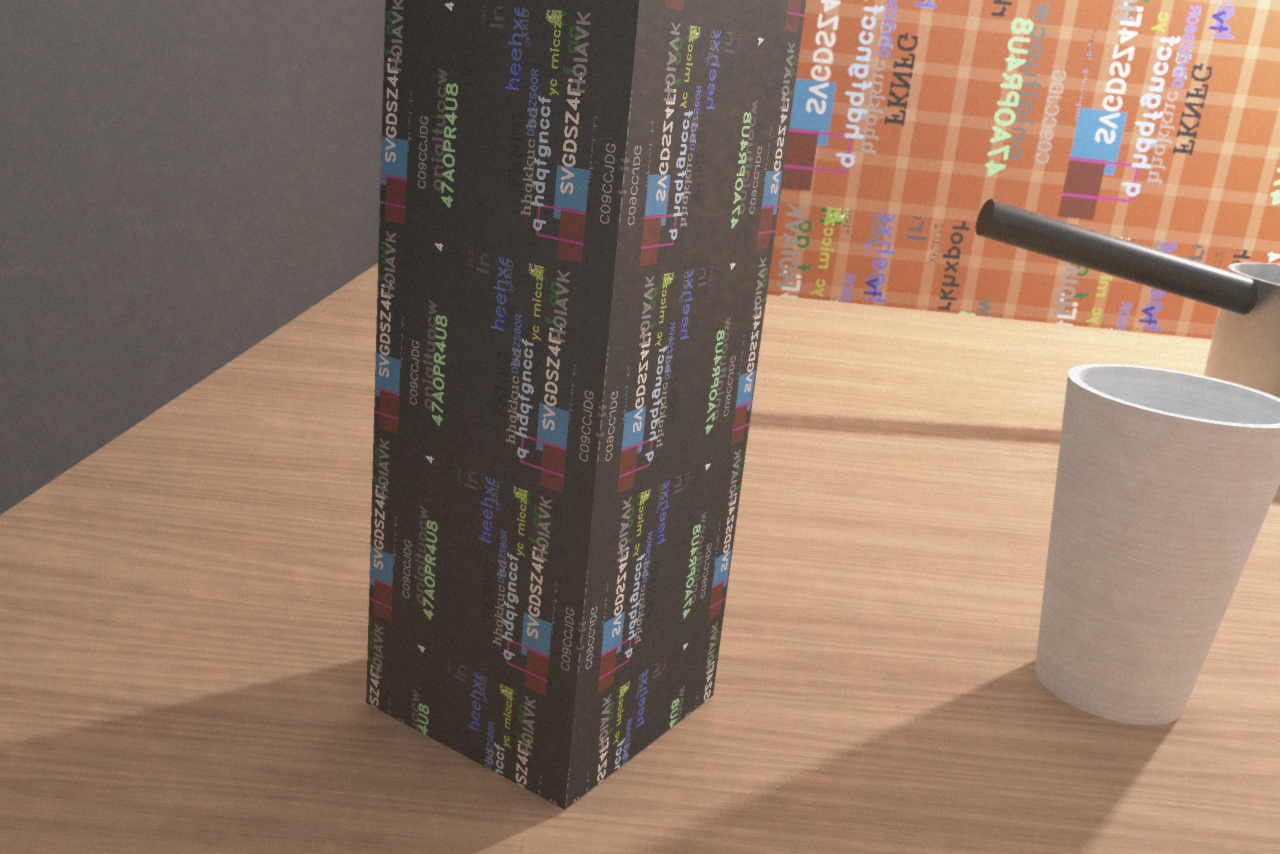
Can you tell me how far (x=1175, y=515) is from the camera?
31.7cm

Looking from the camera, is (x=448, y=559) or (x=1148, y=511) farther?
(x=1148, y=511)

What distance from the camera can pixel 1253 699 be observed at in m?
0.367

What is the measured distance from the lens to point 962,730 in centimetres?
33.1

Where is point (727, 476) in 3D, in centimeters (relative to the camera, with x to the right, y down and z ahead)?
(2.4, 1.3, 30.5)

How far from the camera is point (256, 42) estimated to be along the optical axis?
61.3 centimetres

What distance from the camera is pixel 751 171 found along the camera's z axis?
0.898 feet

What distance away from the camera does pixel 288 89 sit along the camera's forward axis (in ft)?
2.208

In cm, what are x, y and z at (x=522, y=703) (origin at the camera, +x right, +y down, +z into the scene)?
(-2.9, 6.8, 27.7)

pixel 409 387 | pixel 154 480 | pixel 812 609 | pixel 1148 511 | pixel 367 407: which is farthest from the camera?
pixel 367 407

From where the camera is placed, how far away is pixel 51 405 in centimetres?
43.4

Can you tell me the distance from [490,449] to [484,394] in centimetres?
1.3

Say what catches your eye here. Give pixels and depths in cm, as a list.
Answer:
- cup (1149, 533): 32.1 cm

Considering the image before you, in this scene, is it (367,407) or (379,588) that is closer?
(379,588)

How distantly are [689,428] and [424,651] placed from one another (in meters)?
0.092

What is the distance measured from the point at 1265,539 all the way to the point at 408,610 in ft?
1.345

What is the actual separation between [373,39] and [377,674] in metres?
0.673

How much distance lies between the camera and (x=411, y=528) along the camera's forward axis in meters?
0.287
